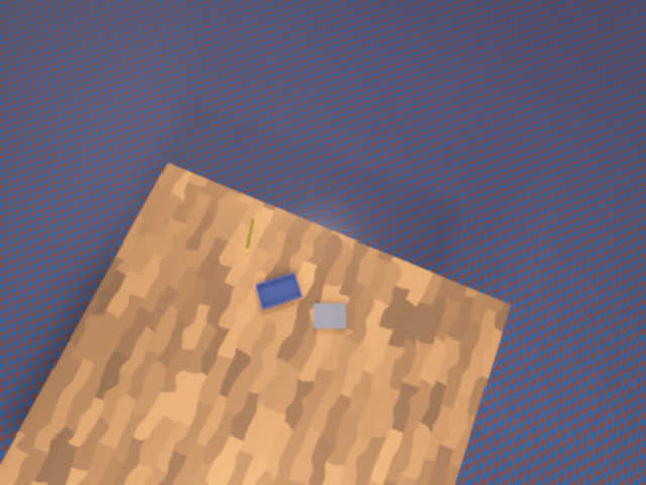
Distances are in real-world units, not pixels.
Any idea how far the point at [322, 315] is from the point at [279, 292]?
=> 139 millimetres
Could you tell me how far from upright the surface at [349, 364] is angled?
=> 90 deg
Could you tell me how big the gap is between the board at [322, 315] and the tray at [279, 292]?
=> 37 millimetres
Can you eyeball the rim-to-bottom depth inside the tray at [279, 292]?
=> 10 millimetres
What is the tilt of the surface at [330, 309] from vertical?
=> 90 deg
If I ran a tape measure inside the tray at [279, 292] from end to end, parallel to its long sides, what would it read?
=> 102 millimetres
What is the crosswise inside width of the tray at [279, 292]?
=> 61 millimetres
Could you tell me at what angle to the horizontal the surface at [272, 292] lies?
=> 0 deg
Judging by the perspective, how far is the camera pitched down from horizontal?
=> 77 deg
